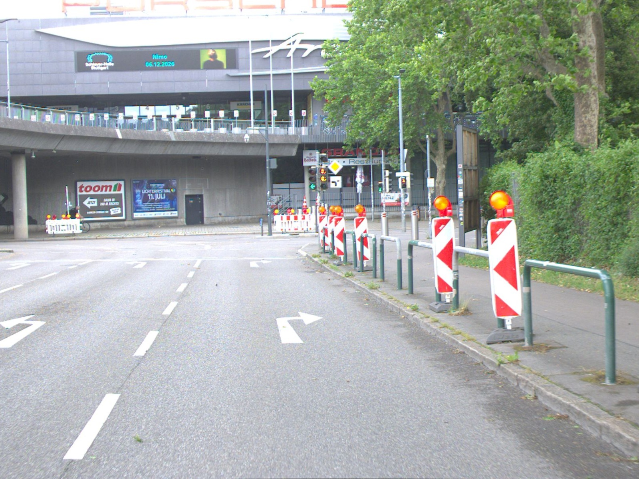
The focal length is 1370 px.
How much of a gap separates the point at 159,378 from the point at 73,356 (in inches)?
88.4

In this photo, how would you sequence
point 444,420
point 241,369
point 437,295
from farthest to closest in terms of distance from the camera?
point 437,295
point 241,369
point 444,420

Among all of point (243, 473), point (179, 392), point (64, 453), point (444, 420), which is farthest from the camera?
point (179, 392)

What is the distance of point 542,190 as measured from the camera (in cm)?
2775

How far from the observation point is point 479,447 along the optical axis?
8.97 metres

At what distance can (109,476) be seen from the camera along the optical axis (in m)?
7.96

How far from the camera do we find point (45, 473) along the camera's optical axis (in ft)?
26.4

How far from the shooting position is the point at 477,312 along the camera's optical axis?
17936mm

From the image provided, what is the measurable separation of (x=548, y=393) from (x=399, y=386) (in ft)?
5.31

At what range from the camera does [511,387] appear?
11694 millimetres

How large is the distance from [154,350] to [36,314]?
5900 mm

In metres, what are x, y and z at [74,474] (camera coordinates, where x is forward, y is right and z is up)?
(8.02, -1.43, -1.37)

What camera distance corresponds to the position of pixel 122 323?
18828 mm

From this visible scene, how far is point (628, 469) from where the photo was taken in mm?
7893

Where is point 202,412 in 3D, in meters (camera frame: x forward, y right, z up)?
(10.58, -0.90, -1.32)

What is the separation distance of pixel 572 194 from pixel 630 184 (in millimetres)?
3450

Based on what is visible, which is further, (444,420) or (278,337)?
(278,337)

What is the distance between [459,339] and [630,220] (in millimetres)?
9354

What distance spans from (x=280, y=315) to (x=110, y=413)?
9.84 meters

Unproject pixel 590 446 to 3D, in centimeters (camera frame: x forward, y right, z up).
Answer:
(881, 175, -133)

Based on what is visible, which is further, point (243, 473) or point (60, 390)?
point (60, 390)

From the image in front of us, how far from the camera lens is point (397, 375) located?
502 inches

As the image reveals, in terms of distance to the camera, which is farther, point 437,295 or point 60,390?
point 437,295
